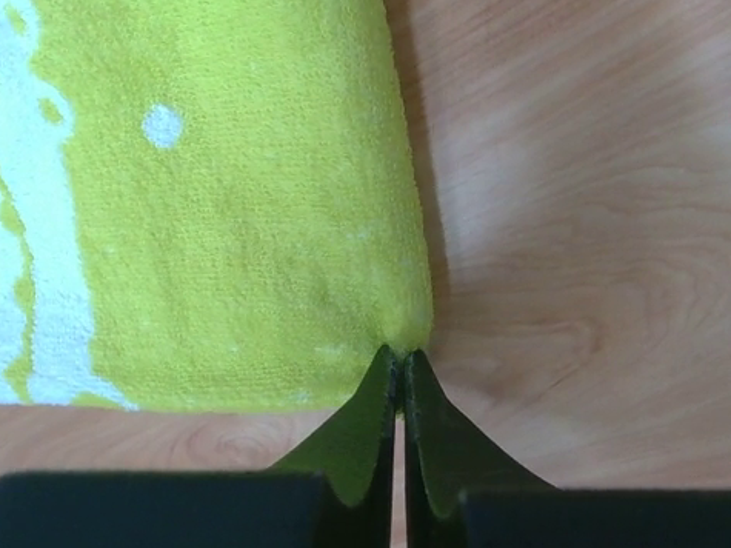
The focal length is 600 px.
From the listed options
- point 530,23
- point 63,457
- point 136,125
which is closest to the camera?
point 530,23

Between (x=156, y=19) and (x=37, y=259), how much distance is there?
7.7cm

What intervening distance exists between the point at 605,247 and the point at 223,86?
0.294 ft

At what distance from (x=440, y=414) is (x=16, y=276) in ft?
0.44

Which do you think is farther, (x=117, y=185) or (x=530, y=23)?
(x=117, y=185)

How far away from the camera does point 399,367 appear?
5.45 inches

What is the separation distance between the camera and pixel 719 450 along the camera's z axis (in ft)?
0.42

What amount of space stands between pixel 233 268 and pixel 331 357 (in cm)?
3.3

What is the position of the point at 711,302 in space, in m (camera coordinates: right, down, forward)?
(0.072, 0.006, 0.119)

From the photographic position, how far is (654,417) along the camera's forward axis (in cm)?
13.2

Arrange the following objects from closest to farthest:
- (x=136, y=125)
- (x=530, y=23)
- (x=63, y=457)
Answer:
1. (x=530, y=23)
2. (x=136, y=125)
3. (x=63, y=457)

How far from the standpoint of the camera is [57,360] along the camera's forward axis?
17.9 centimetres

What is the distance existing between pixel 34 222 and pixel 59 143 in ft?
0.08

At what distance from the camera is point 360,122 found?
0.414ft

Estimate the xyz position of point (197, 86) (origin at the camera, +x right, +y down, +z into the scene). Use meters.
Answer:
(-0.037, -0.042, 0.137)

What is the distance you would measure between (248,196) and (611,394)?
0.10 meters

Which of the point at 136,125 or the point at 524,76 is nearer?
the point at 524,76

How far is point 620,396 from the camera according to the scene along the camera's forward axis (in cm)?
13.3

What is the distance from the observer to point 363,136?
0.13 meters

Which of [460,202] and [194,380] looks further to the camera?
[194,380]

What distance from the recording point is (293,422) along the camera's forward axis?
0.17 metres

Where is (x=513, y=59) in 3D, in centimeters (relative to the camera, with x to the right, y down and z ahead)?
(3.0, -4.3, 11.9)

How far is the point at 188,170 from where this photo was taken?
0.476 ft
